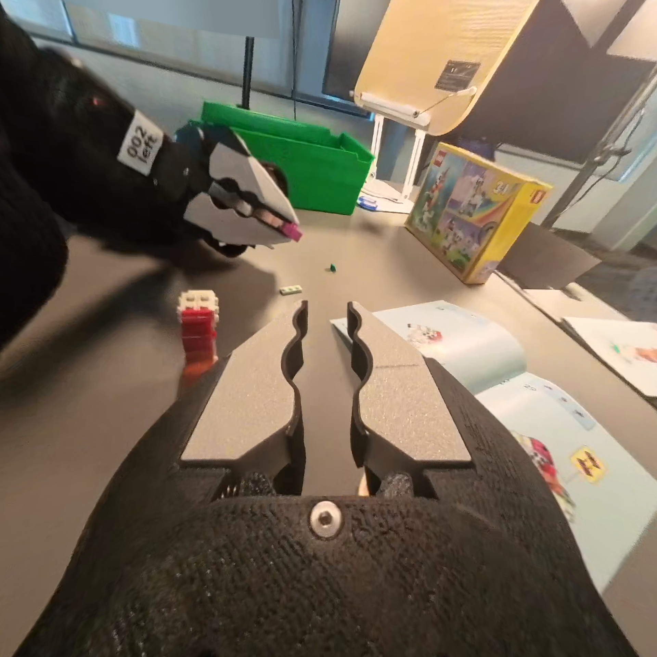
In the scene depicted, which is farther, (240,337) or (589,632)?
(240,337)

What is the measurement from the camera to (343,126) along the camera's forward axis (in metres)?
2.55

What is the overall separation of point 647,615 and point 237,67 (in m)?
3.10

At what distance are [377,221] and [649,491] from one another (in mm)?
480

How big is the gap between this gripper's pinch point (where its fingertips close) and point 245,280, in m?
0.18

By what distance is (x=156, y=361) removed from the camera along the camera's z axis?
0.21 meters

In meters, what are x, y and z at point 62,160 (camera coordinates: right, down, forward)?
(-0.266, -0.167, 0.275)

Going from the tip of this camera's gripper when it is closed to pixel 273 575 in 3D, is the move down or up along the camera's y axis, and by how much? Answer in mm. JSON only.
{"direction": "down", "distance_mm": 53}

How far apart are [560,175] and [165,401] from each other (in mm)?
4756

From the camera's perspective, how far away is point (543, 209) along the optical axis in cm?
366.4

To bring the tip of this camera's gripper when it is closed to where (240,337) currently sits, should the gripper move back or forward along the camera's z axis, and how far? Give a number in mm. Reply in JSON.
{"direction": "forward", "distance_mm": 89}

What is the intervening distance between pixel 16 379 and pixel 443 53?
703 millimetres

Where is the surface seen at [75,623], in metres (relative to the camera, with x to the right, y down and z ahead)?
(-0.038, 0.044, 0.042)

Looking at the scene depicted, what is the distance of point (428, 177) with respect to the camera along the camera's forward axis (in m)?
0.47

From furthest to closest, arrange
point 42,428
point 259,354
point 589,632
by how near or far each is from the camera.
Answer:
point 42,428, point 259,354, point 589,632

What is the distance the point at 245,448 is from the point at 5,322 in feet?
0.82

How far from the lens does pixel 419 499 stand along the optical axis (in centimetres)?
5.3

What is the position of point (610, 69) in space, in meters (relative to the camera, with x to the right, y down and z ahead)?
(1.380, -1.269, 1.350)

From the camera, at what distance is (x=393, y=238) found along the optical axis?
48.1 cm

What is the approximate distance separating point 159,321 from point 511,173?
0.42 meters

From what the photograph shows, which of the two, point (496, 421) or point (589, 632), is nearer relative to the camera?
point (589, 632)

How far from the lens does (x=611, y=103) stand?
58.90 inches

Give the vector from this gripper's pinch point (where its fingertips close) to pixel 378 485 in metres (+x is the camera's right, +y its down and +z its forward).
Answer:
(0.030, 0.108, 0.013)

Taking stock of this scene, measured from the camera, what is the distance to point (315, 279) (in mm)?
335

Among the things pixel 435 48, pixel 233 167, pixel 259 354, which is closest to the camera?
pixel 259 354

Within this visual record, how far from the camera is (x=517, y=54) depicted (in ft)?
4.10

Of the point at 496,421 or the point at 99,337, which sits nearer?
the point at 496,421
